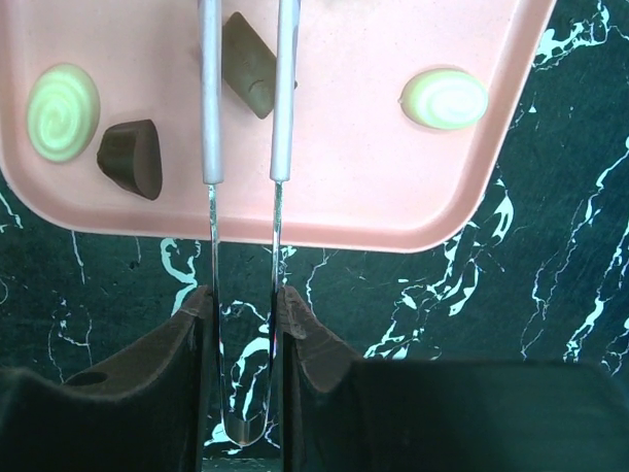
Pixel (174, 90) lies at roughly 7 inches from the camera.
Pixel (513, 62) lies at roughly 8 inches from the camera.
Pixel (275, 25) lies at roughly 7 inches from the camera.
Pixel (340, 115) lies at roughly 8 inches from the camera.
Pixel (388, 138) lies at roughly 9 inches from the camera.
